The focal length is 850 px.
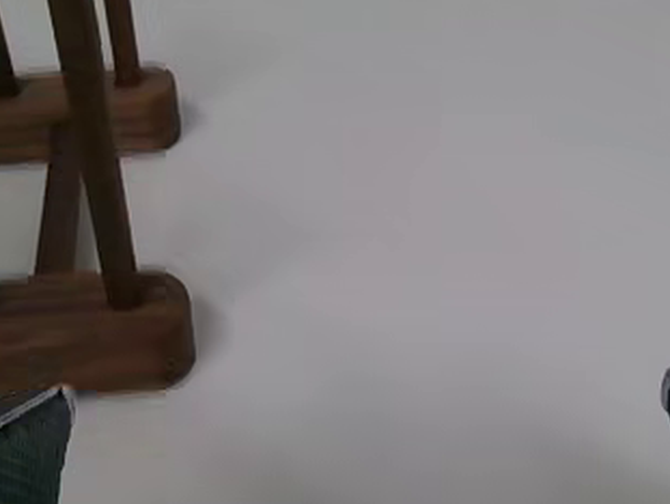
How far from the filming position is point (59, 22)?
5.71 inches

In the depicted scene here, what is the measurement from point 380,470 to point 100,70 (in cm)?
9.0

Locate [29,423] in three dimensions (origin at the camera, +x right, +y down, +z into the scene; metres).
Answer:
(-0.032, 0.018, 0.086)

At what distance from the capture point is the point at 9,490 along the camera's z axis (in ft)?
0.257

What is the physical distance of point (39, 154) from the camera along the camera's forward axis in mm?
249

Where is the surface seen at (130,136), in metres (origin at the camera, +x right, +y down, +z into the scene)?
(-0.060, -0.033, 0.251)

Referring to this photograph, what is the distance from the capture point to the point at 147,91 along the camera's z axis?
0.250m

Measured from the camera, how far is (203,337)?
0.195 meters

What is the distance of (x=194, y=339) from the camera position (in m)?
0.195

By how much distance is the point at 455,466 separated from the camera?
6.35 inches

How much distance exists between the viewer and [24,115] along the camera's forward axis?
245mm

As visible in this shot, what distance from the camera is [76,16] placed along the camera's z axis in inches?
5.66

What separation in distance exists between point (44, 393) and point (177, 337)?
0.085 m

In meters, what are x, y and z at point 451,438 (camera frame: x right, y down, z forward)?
(0.023, 0.037, 0.167)

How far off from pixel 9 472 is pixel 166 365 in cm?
9.9
